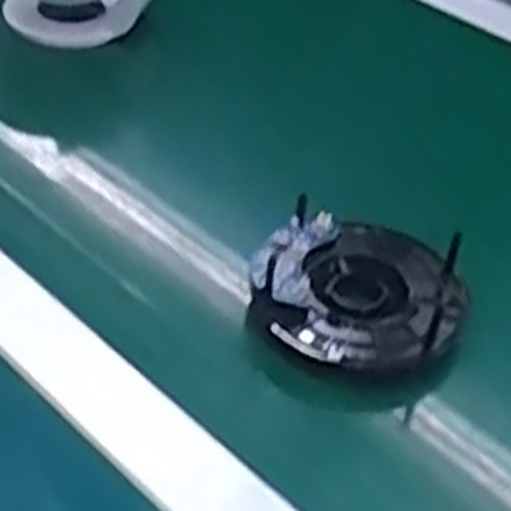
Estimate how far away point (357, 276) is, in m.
0.495
